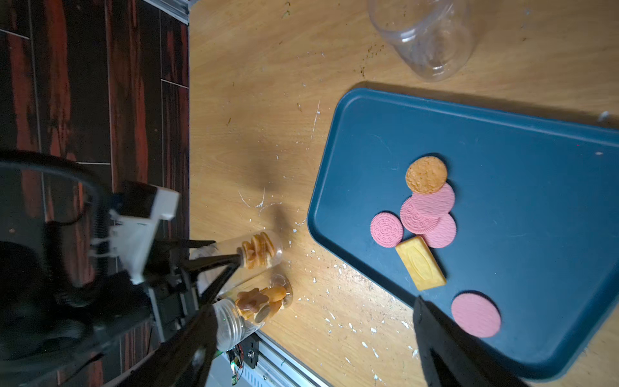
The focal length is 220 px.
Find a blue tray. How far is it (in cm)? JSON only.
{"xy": [534, 180], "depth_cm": 20.0}
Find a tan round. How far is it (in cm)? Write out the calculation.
Position in the image: (426, 173)
Endpoints: (413, 162), (439, 188)
Span in the image = √((439 - 413)² + (188 - 162)²) = 37 px
Physical span ≈ 3.9 cm
Distance = focal length · physical span / span in the image = 220 · 3.9 / 37 = 23.2 cm
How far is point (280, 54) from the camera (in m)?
0.388
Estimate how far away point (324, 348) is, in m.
0.360
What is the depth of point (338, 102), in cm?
32.2
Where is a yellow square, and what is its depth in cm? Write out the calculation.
Position in the image: (416, 255)
Endpoints: (408, 271), (433, 257)
Span in the image = √((433 - 408)² + (271 - 257)²) = 29 px
Physical span ≈ 3.3 cm
Distance = focal length · physical span / span in the image = 220 · 3.3 / 29 = 25.0 cm
